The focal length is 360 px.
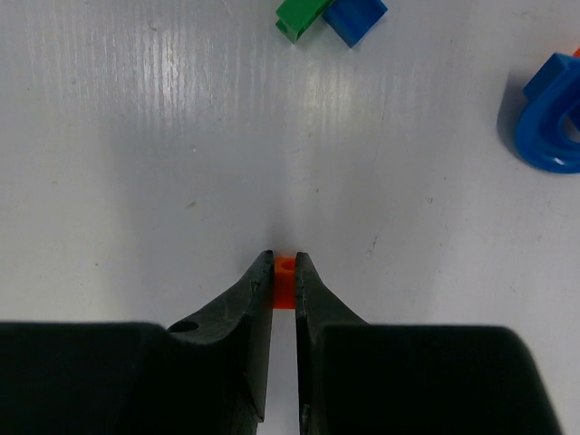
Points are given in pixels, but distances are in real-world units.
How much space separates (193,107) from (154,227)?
50 mm

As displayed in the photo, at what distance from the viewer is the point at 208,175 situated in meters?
0.140

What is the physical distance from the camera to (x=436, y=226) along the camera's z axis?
0.153 m

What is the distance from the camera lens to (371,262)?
155mm

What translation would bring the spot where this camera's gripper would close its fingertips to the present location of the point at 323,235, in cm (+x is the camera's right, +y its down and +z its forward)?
(1.7, -1.0, 0.1)

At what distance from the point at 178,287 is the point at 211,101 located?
0.078 metres

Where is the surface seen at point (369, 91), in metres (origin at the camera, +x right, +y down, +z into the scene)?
(0.028, -0.048, 0.137)

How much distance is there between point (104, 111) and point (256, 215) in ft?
0.226

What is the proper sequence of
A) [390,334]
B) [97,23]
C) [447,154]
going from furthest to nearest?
[447,154], [97,23], [390,334]

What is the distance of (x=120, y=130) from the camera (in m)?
0.134

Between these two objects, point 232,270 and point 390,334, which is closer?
point 390,334

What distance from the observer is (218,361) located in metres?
0.047

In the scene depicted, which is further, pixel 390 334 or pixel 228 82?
pixel 228 82

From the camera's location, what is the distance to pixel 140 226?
0.143 meters

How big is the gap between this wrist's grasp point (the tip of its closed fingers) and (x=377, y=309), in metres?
0.050

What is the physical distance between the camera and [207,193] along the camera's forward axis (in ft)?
0.466

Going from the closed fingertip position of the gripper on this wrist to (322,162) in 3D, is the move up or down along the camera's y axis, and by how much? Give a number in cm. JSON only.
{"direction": "up", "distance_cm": 4.0}

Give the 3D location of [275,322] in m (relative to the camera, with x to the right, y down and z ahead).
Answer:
(-0.006, 0.031, 0.102)

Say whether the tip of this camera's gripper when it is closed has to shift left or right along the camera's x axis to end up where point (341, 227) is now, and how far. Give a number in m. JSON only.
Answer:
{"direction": "right", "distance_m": 0.024}

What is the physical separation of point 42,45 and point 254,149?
82 mm

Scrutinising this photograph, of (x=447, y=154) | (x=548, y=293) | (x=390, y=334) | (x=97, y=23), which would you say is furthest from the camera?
(x=548, y=293)

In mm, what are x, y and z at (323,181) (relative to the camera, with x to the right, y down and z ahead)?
(11, -14, 144)

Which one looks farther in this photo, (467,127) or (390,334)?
(467,127)

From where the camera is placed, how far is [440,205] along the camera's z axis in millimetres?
151

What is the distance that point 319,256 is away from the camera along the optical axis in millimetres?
152

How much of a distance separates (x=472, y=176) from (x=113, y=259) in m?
0.153

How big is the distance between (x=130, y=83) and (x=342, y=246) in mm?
104
